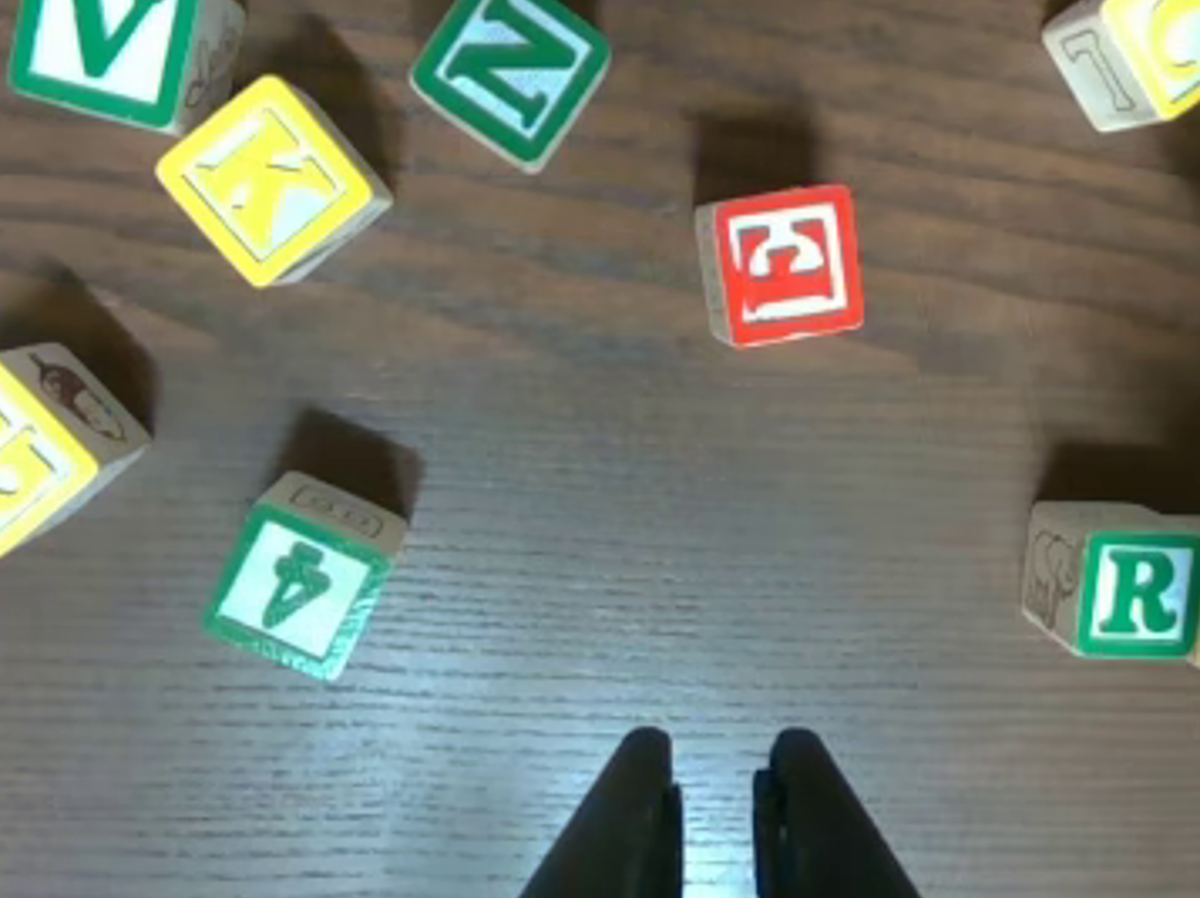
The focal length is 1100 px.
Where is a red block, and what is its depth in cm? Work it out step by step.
Pixel: (781, 267)
Edge pixels: (707, 279), (856, 255)
Apparent span = √((856 - 707)² + (279 - 255)²) = 151 px
Real span ≈ 3.2 cm
Distance = focal length × real span / apparent span = 1100 × 3.2 / 151 = 23.3 cm
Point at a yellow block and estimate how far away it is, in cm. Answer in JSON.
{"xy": [8, 445], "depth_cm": 20.9}
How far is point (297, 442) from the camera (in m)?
0.247
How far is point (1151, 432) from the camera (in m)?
0.277
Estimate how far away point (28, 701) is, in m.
0.247
